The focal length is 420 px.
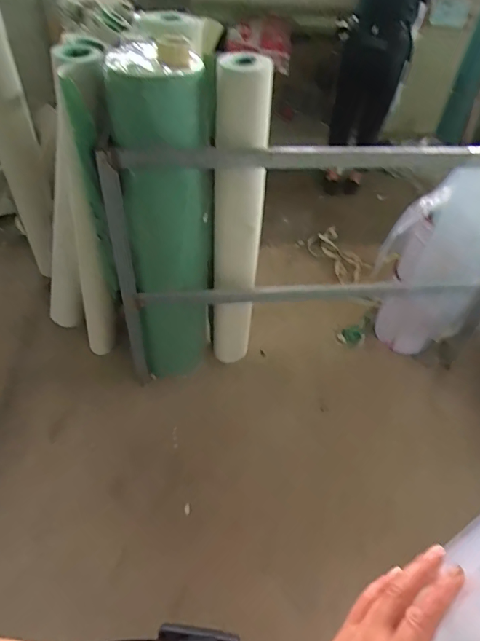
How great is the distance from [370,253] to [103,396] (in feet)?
6.37

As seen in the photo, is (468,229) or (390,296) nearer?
(468,229)

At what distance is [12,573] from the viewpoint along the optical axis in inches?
57.01

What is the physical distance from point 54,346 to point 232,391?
79.7 centimetres

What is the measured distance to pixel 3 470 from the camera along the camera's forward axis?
1606 mm

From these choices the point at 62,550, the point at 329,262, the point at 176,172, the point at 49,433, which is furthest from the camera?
the point at 329,262

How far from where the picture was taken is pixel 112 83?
989 millimetres

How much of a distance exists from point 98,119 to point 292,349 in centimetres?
133.9

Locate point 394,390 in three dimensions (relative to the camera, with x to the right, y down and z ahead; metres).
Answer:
(0.740, 0.332, 2.019)

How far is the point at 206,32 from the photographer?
147.0 centimetres

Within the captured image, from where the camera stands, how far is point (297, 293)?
6.336ft

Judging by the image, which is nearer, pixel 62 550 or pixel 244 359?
pixel 62 550

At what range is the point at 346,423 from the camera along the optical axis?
78.97 inches

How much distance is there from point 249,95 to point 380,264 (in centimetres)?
107.8

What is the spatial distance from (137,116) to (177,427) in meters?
1.20

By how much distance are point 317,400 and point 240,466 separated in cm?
48.2

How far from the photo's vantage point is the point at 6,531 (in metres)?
1.52

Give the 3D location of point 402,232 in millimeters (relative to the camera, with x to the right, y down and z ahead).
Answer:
(696, -375, 1805)

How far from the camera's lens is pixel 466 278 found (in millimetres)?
1749

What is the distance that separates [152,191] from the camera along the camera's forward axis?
4.005 feet

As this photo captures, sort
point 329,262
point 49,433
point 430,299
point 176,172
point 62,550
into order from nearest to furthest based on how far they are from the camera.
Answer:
point 176,172 → point 62,550 → point 49,433 → point 430,299 → point 329,262

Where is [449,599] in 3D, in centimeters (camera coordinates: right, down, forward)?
(15.4, 20.4, 30.9)
